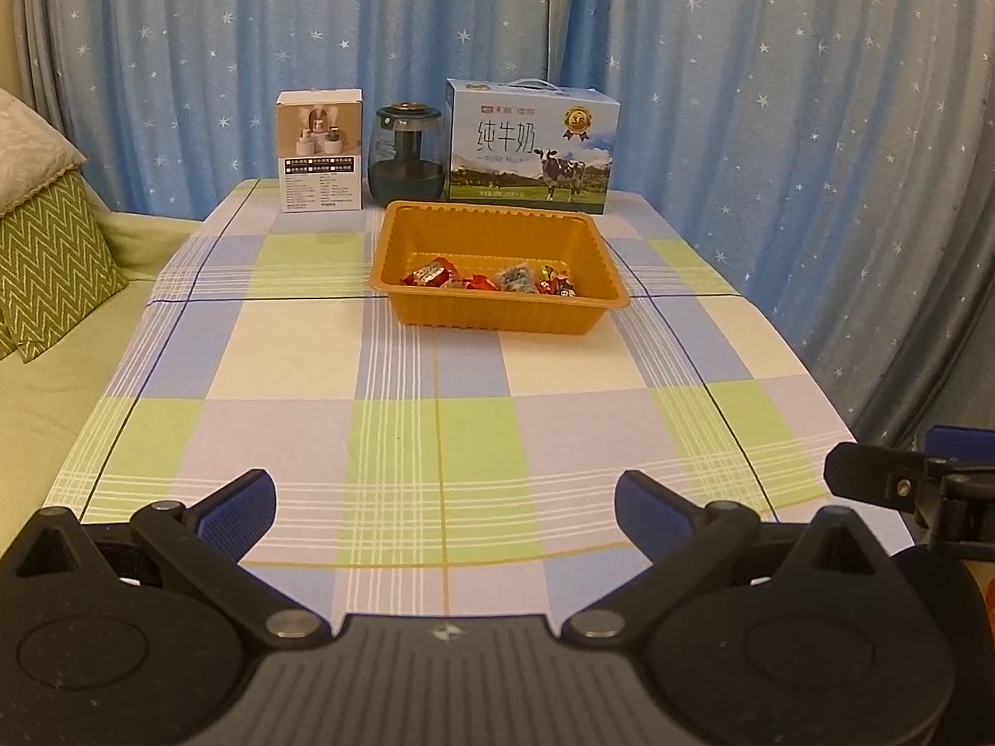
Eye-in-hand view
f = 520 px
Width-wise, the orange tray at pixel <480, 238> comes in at 27 centimeters.
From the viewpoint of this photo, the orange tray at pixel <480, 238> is 69 centimeters away.
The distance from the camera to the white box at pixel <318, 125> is 73 centimeters.
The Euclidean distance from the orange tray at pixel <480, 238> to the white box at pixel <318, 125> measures 31 centimeters.
